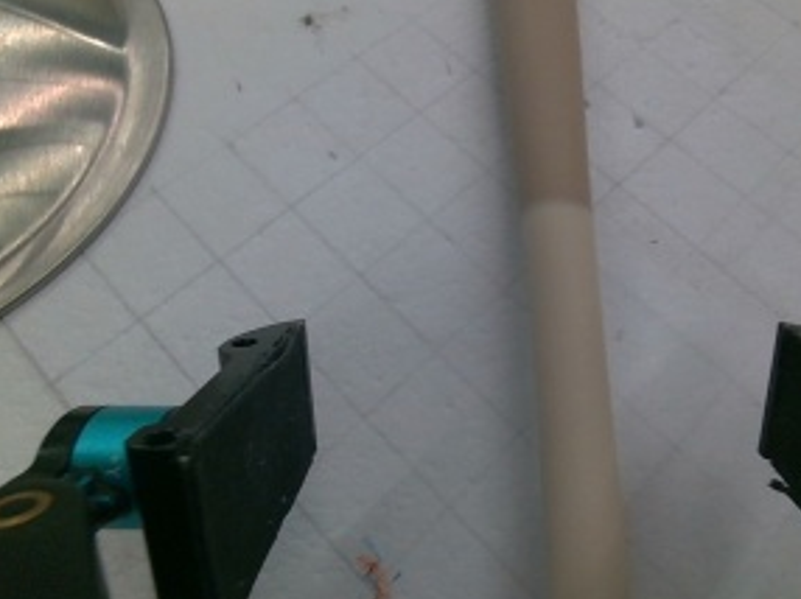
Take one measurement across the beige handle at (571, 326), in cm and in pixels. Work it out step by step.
Physical size ≈ 1.4 cm
Endpoints: (535, 329), (600, 324)
Size in the image = √((600 - 535)² + (329 - 324)²) = 65 px
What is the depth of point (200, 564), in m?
0.065
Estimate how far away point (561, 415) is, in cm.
11.9
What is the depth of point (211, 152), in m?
0.140
